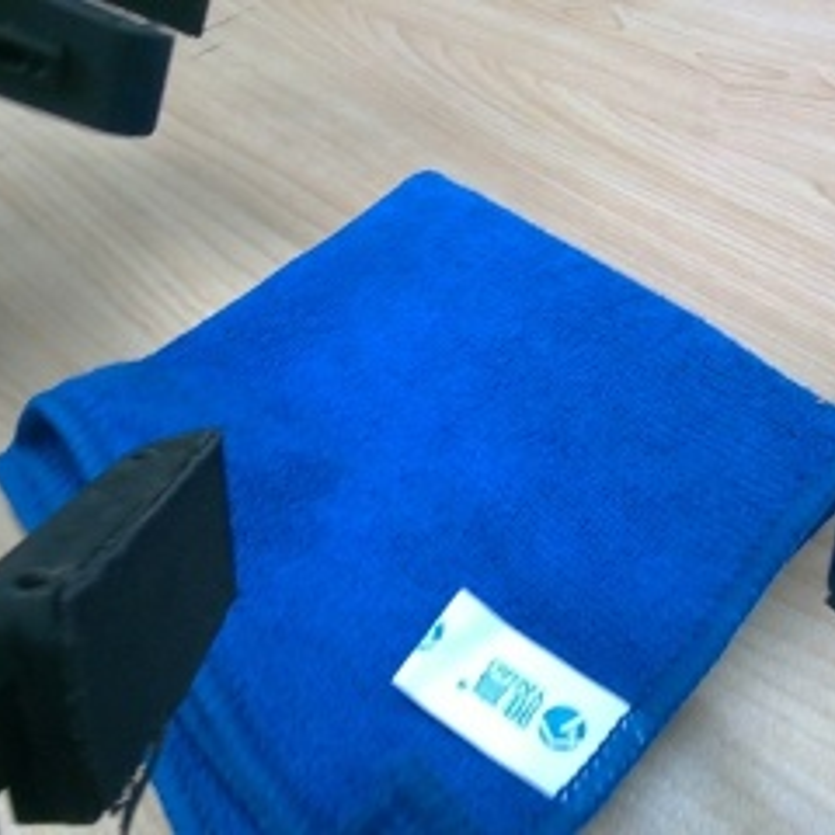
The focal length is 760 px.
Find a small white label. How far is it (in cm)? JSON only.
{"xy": [492, 687], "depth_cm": 13.1}
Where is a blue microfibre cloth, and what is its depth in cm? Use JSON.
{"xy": [509, 436], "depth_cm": 16.7}
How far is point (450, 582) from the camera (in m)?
0.15
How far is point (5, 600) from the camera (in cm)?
6.1
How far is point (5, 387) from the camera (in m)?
0.22
